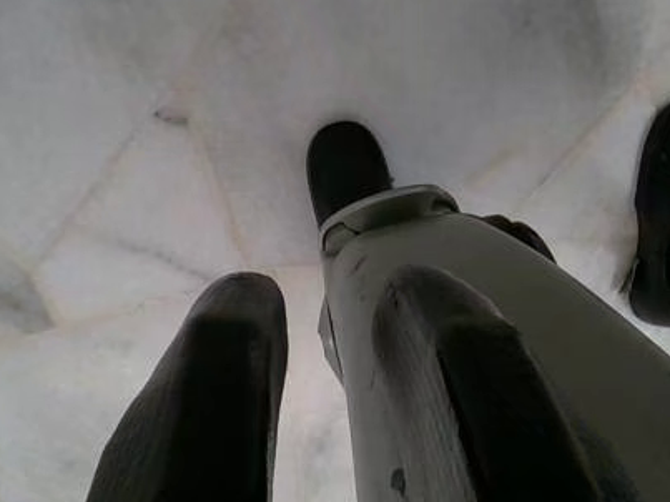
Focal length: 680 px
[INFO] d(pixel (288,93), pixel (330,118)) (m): 0.044
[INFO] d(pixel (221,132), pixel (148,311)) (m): 0.190
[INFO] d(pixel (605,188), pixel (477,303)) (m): 0.605
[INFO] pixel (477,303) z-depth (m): 0.084
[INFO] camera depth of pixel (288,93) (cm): 61.3
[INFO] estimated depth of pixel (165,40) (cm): 60.1
